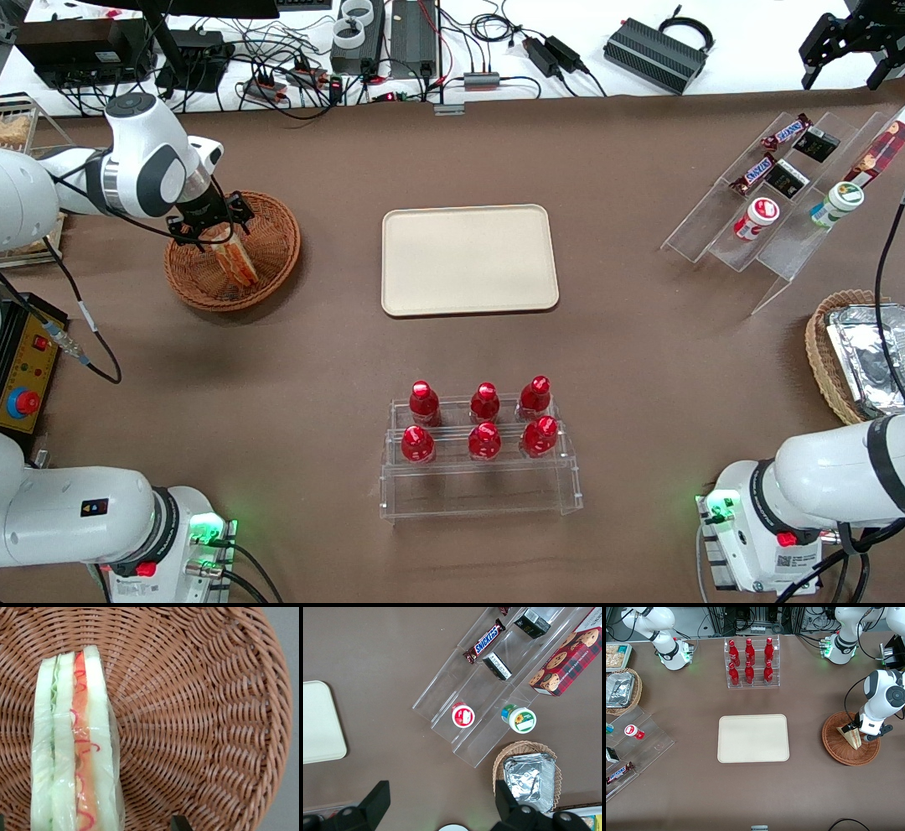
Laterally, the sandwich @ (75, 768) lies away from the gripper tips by 8 mm to the left.
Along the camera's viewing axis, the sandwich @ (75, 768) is 159 mm out.
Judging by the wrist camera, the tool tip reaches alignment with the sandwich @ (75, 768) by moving up.
